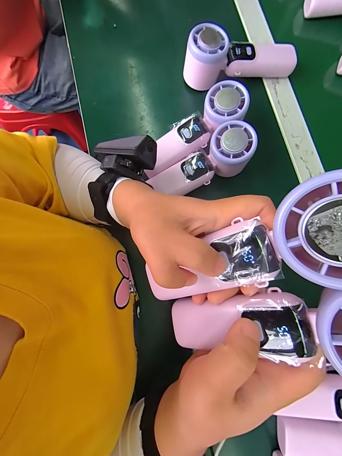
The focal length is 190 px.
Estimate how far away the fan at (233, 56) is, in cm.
28.0
